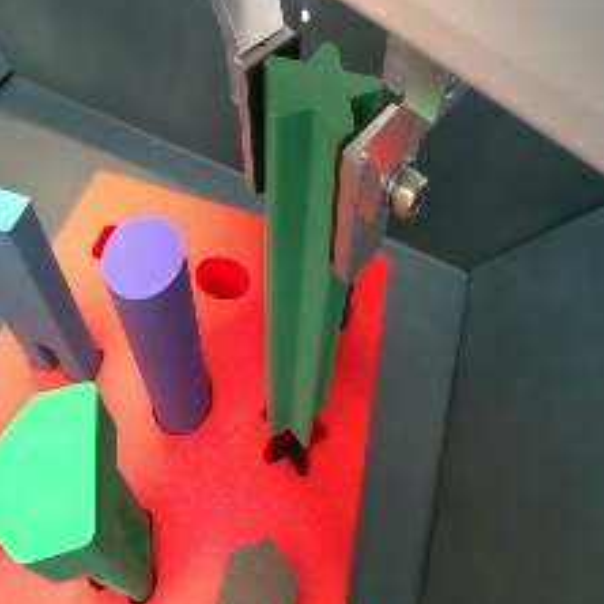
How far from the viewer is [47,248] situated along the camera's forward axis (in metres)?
0.190

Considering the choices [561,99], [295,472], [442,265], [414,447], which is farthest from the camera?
[442,265]

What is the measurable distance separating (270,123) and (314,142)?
14 mm

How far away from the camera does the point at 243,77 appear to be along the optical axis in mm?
125

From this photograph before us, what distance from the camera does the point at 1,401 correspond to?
23.9cm

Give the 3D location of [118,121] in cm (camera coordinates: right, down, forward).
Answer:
(-18.8, -13.9, 42.5)

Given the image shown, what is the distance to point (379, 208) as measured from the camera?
0.111 m

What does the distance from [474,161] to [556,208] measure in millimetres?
65

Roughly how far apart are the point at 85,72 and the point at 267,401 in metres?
0.352

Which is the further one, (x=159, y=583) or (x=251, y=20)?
(x=159, y=583)

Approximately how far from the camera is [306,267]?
0.154 meters

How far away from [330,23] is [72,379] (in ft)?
0.842

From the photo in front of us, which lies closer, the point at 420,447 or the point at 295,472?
the point at 295,472

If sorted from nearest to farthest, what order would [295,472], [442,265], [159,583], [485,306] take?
[159,583]
[295,472]
[485,306]
[442,265]

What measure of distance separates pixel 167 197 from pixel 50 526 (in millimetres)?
226

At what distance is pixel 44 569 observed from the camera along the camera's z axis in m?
0.125

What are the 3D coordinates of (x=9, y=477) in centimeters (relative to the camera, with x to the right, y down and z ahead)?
(-8.8, 4.0, 12.6)

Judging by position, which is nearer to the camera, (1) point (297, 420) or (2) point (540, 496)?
(1) point (297, 420)

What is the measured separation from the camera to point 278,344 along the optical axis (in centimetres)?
17.9

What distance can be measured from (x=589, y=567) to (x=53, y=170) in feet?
1.492

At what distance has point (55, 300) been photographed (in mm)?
203

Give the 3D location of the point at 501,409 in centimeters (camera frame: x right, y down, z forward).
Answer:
(13.0, 5.2, 27.9)

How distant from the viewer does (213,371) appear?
0.845 feet
